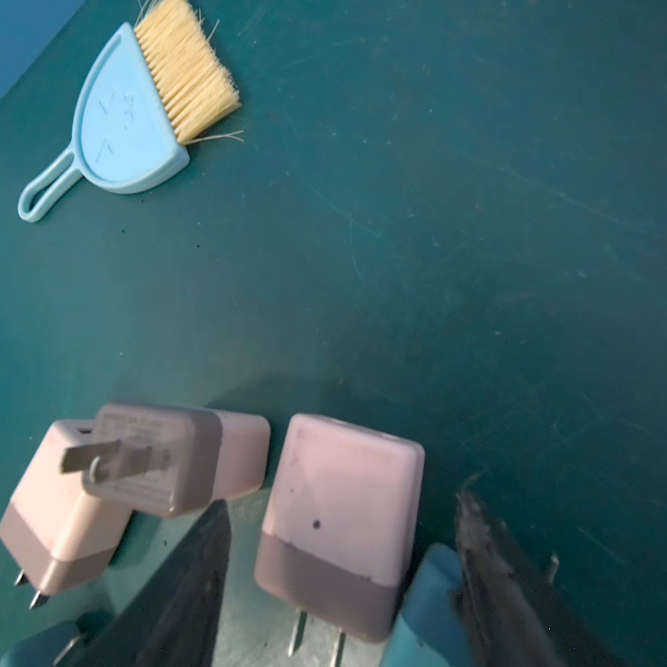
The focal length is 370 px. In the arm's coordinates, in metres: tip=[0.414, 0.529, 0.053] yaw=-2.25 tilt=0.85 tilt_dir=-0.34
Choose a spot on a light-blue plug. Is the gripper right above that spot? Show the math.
Light-blue plug: pixel (428, 607)
Spot straight below the gripper: (336, 529)
Gap right in the image ≈ 0.022 m
Gap up in the image ≈ -0.014 m
Image right, in the arm's axes = (cos(yaw), sin(yaw)) = (cos(-2.25), sin(-2.25)) = (-0.628, -0.778)
Image up, in the arm's axes = (-sin(yaw), cos(yaw)) = (0.778, -0.628)
Move = gap right · image right + gap up · image up = 0.022 · (-0.628, -0.778) + (-0.014) · (0.778, -0.628) = (-0.025, -0.008) m
New position = tip + move = (0.414, 0.529) + (-0.025, -0.008) = (0.389, 0.521) m
Length of the move = √((-0.025)² + (-0.008)²) = 0.026 m
Lined up (within 0.02 m)? 0.026 ≥ 0.02, so no
